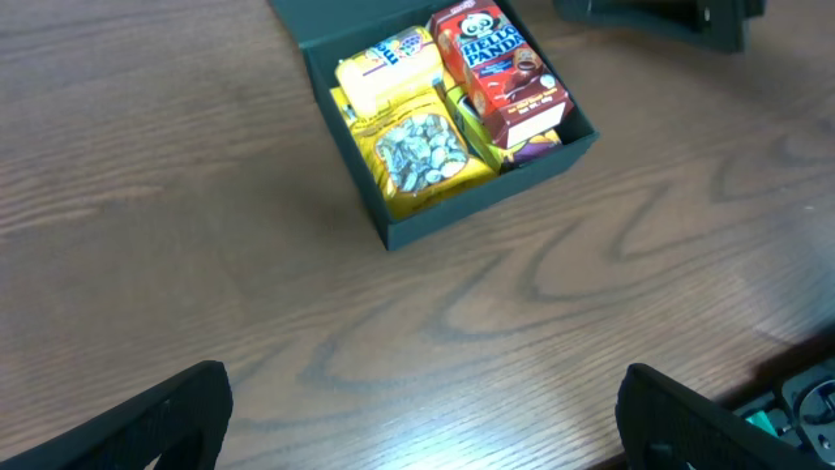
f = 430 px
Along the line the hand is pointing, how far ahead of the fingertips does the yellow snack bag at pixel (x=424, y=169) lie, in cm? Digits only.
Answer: 30.7
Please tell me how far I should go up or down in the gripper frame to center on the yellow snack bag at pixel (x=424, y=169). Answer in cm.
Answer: down: 4.4
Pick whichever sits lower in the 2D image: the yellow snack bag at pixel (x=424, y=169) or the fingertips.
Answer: The fingertips.
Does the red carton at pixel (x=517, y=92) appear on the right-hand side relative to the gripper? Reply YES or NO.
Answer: YES.
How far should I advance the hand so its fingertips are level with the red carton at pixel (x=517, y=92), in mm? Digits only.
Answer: 295
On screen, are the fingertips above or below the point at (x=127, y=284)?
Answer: Below.
